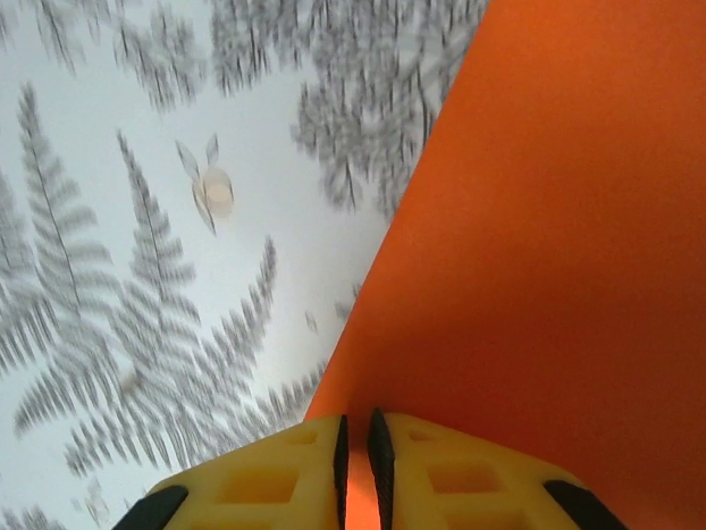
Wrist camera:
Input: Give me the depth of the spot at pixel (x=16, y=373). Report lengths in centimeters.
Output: 13.0 centimeters
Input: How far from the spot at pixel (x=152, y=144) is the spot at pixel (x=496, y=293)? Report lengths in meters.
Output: 0.078 meters
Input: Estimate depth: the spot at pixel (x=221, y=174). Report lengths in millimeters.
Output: 93 millimeters
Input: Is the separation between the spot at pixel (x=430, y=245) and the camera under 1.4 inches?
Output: nope
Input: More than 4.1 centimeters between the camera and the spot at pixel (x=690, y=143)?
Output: yep
